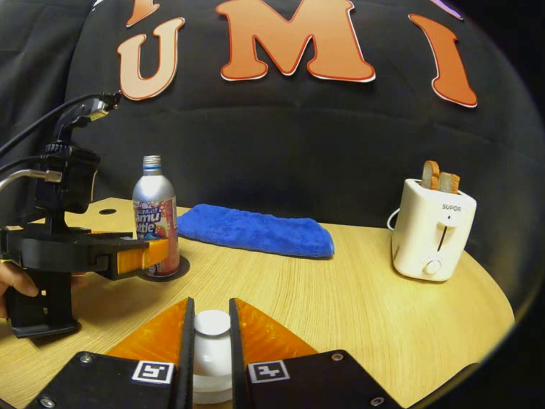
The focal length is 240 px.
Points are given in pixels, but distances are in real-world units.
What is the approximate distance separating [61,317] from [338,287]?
0.351m

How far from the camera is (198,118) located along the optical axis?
0.518 metres

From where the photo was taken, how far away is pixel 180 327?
100mm

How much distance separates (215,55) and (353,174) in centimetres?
46.4

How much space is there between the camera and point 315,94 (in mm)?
439

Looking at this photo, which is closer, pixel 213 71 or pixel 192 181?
pixel 213 71

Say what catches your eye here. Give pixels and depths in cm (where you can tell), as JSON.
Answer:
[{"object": "teacup lid", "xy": [211, 340], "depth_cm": 10.1}, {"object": "toaster", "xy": [430, 229]}, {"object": "bottle", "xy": [154, 225], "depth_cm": 26.1}, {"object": "blue cloth", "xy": [254, 231], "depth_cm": 45.1}]

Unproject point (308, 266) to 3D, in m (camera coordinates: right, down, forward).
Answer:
(0.063, 0.114, 0.368)

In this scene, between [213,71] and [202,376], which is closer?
[202,376]

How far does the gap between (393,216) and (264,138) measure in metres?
0.374

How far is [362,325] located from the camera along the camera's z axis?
226 mm

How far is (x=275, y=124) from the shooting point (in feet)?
1.597

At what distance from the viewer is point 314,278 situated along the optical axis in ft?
1.099

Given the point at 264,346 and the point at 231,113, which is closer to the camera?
the point at 264,346

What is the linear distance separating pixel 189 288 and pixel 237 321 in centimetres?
19.4

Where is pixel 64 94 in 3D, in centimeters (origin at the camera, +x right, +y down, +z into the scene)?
(-91.4, -61.0, 61.4)

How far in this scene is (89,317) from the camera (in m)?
0.175

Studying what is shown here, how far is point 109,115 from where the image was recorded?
582 mm
